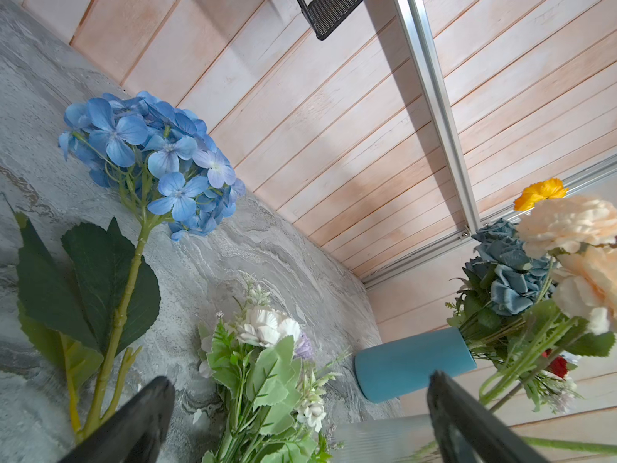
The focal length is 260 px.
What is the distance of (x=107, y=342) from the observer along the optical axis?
18.7cm

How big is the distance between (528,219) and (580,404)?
584 millimetres

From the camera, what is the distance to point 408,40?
1.303 feet

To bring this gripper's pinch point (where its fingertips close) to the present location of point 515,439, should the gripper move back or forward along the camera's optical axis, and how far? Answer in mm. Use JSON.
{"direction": "back", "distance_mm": 29}

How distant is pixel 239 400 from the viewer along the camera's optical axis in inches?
8.89

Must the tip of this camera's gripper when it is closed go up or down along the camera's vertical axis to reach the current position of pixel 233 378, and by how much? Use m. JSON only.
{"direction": "down", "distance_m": 0.075}

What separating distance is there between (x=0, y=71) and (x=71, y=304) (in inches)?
10.00

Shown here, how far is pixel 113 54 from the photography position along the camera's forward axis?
0.367 meters

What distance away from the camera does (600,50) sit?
515mm

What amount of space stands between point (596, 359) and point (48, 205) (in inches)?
38.56

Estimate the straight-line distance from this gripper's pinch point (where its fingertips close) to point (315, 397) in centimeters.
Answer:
18.5

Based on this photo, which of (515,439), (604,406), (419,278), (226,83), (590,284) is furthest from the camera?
(419,278)

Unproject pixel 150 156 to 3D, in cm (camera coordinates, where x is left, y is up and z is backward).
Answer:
(12.8, 5.6, -20.5)

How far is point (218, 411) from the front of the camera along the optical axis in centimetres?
26.2

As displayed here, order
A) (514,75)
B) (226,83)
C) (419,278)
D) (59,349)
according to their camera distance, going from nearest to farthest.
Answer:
1. (59,349)
2. (226,83)
3. (514,75)
4. (419,278)

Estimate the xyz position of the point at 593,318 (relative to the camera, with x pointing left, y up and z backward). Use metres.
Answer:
(-0.240, -0.068, -0.226)

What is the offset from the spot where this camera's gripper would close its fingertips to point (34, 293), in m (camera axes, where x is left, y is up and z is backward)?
(0.147, 0.022, -0.044)

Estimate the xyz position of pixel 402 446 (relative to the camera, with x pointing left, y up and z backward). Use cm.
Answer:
(-10.8, -23.2, -29.8)

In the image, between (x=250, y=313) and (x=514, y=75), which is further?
(x=514, y=75)

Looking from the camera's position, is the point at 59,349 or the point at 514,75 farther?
the point at 514,75

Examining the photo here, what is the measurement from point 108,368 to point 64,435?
0.140 feet

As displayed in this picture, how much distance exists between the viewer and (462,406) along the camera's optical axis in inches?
2.94

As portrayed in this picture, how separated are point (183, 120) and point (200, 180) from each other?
0.216 feet

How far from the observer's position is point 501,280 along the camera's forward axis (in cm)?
43.7

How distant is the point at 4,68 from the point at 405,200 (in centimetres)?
73.0

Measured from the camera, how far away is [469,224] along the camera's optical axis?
76.6 cm

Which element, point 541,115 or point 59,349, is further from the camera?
point 541,115
